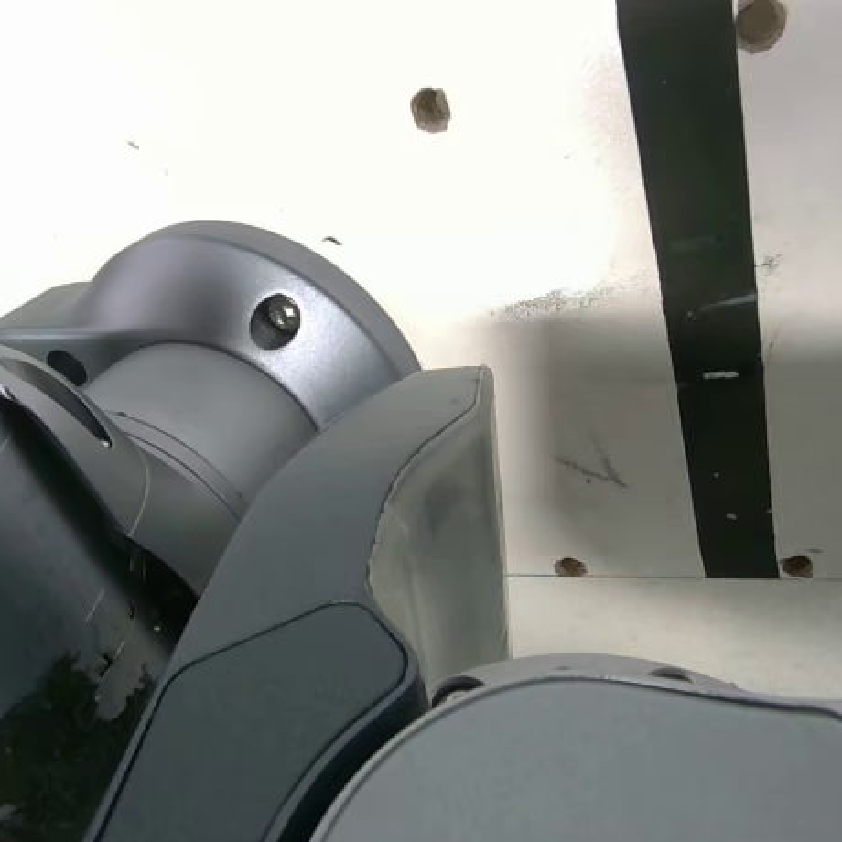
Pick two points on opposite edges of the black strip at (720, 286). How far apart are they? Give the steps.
Physical span ~ 1.9 cm
Edges: (662, 292), (755, 284)
Span in pixels = sqrt((755 - 662)**2 + (292 - 284)**2) = 93 px
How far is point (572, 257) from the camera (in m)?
0.160
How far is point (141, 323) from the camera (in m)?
0.174
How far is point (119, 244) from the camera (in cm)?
19.1
